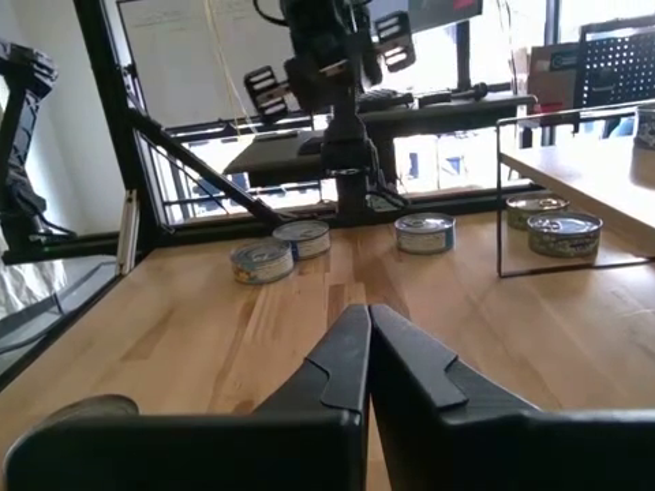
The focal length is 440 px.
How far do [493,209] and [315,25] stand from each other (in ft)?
1.471

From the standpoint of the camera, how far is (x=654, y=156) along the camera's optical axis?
1.249ft

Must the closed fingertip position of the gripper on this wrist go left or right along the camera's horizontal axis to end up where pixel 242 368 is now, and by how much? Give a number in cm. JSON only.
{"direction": "left", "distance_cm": 9.1}

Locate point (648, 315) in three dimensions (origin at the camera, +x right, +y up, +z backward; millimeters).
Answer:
(302, -66, -410)

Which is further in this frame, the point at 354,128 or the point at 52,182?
the point at 52,182

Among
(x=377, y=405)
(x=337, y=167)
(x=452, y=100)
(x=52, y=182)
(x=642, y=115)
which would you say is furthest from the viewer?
(x=52, y=182)

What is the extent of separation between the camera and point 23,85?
687mm

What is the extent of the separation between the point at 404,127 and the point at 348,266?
1.712 feet

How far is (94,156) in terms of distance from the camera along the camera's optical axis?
108.10 inches

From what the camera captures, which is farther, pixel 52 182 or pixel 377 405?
pixel 52 182

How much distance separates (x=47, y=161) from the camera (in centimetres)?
265.9

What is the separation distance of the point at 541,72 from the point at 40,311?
2.716 m

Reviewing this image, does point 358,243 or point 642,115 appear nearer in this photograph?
point 642,115

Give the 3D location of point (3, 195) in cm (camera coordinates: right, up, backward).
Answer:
(-49.8, 7.6, -67.9)

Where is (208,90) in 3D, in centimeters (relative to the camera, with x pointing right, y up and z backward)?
(-62.1, 80.6, -231.0)

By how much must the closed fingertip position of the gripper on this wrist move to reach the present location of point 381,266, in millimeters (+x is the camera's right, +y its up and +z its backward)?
(61, -9, -482)

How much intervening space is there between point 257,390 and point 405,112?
0.793 meters

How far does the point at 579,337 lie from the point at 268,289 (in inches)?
13.70

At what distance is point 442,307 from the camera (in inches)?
18.62

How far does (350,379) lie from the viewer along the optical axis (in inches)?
2.64

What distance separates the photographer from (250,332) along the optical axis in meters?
0.473

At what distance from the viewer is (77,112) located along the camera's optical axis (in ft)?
8.689

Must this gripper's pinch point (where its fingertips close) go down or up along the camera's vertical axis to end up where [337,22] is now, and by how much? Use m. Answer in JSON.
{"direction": "up", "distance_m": 0.248}

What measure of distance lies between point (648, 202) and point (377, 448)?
0.240m

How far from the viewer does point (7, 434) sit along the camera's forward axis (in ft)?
1.194

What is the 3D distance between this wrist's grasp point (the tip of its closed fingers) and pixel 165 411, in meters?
0.323

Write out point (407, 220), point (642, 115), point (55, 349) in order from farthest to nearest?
point (407, 220) → point (55, 349) → point (642, 115)
